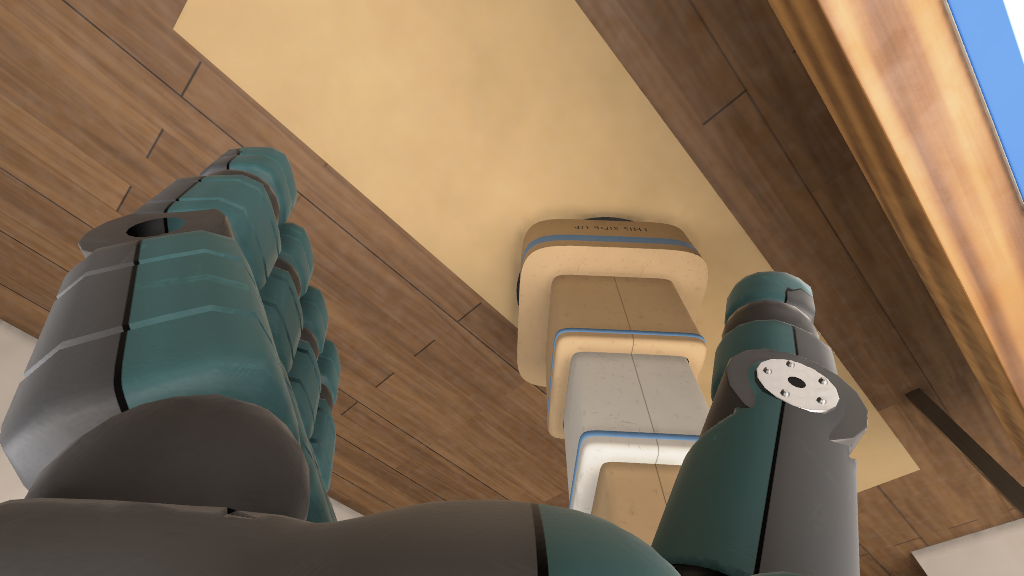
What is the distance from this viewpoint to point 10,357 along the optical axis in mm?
1548

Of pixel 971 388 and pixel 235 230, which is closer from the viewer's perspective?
pixel 235 230

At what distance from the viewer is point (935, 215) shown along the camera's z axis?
0.409 m

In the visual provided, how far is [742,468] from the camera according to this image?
88mm

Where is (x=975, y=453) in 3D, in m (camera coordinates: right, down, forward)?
(1.455, 0.520, 1.347)

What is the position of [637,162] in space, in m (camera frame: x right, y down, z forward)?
(0.344, -0.344, 1.178)

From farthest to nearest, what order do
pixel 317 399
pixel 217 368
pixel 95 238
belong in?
pixel 317 399 > pixel 95 238 > pixel 217 368

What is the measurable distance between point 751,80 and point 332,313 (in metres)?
1.436

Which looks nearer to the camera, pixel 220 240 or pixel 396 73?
pixel 220 240

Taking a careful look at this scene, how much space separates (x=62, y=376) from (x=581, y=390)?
842 mm

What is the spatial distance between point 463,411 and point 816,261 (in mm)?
1341

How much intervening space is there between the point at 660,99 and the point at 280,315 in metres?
1.179

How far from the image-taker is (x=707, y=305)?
1413mm

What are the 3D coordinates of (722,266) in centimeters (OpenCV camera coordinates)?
(65.5, -6.7, 133.4)

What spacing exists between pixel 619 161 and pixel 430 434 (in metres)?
1.331

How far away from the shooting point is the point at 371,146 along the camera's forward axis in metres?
1.187

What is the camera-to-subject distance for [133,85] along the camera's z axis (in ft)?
3.728

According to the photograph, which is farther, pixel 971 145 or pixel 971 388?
pixel 971 388

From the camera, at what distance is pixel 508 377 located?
64.21 inches

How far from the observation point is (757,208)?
4.060 ft

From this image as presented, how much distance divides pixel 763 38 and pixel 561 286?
75.7 cm

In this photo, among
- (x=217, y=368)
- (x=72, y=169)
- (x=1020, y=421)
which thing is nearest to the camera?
(x=217, y=368)

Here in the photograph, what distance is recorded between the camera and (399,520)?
0.120 feet
